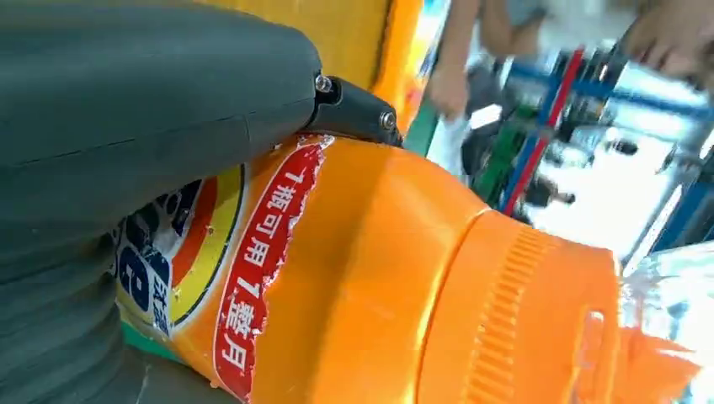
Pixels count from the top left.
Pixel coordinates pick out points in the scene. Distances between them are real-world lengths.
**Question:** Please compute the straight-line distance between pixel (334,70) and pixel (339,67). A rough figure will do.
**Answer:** 10 millimeters

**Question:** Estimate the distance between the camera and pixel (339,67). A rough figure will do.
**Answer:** 470 millimeters

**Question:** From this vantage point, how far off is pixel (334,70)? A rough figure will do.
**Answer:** 465 millimeters

